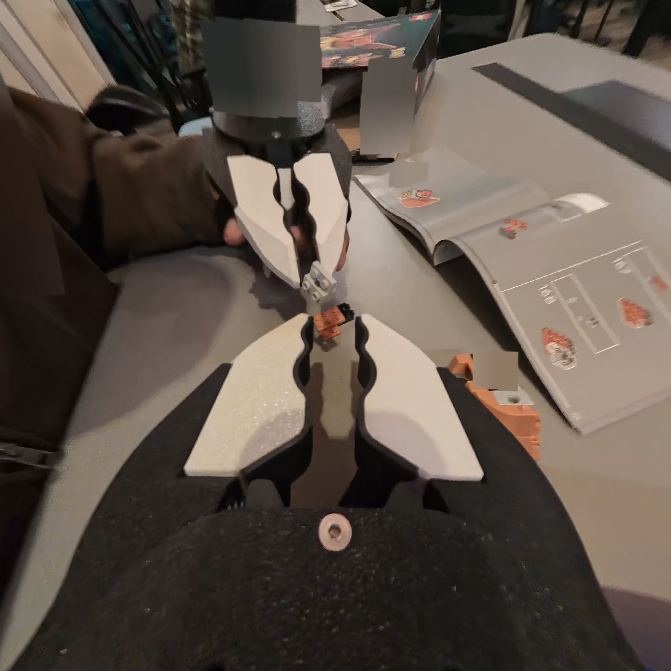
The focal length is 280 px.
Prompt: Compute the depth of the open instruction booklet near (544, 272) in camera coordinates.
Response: 7.9 in

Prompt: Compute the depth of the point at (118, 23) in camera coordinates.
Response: 54.2 in

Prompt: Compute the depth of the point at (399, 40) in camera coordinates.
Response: 16.4 in

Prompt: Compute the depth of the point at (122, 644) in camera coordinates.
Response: 1.5 in

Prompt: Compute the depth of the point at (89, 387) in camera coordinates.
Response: 9.4 in

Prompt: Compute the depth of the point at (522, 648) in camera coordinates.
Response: 1.5 in

